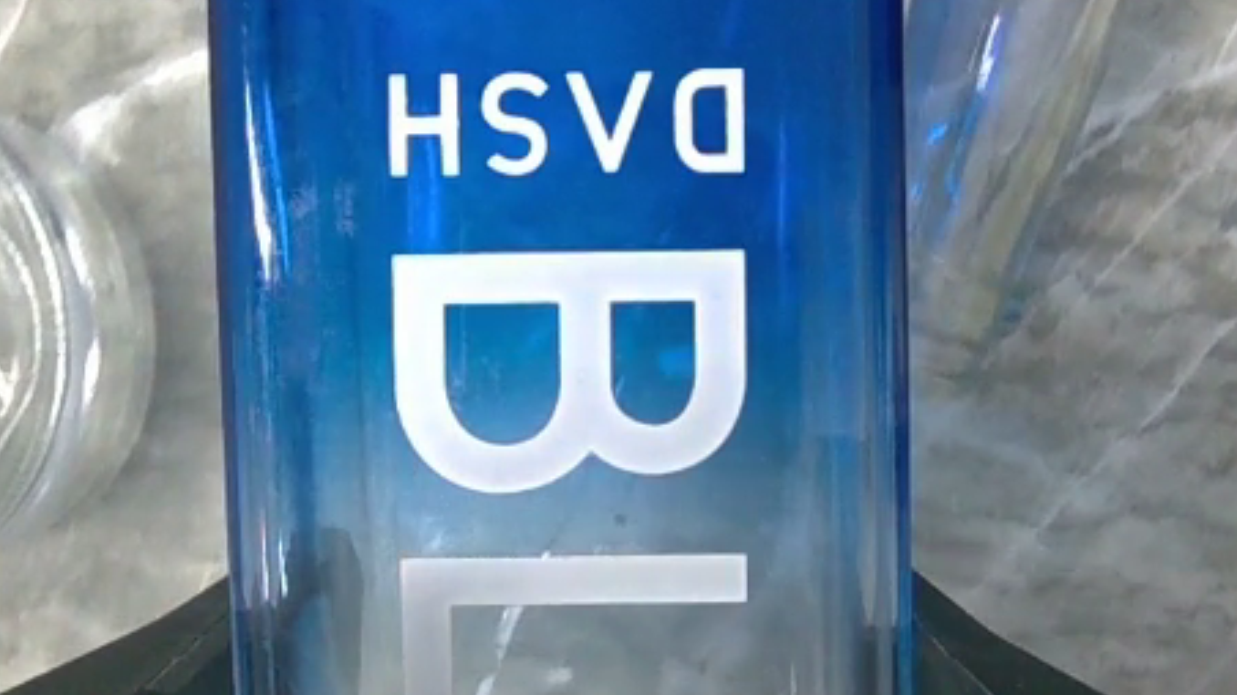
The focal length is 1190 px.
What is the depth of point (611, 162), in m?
0.10
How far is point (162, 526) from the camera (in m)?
0.23
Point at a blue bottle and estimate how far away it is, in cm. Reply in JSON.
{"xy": [562, 198], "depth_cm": 9.9}
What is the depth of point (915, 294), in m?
0.19
